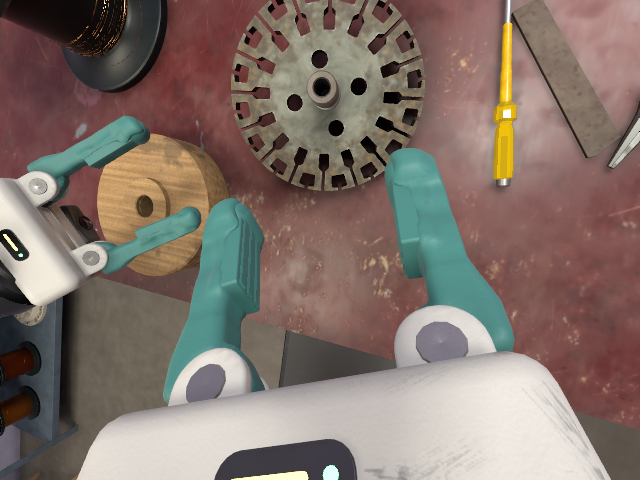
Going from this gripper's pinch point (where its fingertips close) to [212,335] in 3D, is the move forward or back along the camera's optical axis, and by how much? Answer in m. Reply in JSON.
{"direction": "back", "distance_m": 0.038}

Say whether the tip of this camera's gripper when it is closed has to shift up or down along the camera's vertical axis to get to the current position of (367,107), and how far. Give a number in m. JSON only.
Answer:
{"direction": "up", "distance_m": 0.096}

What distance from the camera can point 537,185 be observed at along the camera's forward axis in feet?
0.882

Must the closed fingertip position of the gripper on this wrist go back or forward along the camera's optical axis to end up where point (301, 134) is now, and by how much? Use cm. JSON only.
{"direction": "forward", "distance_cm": 16.5}

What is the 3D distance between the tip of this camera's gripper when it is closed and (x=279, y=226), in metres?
0.228

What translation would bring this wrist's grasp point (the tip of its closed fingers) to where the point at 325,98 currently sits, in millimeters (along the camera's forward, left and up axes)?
(81, -4, 73)

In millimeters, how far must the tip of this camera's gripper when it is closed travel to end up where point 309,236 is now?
215

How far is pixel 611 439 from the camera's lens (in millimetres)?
914

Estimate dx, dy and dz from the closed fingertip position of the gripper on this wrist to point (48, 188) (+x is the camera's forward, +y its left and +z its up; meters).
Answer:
(0.075, 0.161, 0.016)

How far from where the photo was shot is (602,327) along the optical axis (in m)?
0.263

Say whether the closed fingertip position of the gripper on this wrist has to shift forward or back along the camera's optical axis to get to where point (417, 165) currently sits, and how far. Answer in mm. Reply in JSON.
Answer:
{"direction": "back", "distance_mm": 21}

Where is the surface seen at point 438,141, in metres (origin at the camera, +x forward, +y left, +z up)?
(0.290, -0.103, 0.086)

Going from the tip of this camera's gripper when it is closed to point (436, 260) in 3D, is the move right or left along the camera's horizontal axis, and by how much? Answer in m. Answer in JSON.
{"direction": "right", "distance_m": 0.028}

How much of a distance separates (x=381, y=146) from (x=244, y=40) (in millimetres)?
140

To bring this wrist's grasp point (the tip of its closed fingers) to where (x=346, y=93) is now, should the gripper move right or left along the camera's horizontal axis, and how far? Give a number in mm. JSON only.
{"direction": "right", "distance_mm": 22}

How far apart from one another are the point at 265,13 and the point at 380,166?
15.0 cm

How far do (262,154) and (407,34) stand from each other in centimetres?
15.1

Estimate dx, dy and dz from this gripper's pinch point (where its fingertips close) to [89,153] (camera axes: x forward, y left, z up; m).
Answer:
(0.079, 0.139, 0.038)

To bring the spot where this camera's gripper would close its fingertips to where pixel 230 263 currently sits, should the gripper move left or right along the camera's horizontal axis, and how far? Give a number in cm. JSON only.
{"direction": "left", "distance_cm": 2.7}

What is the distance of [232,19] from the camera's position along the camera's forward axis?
0.344 m
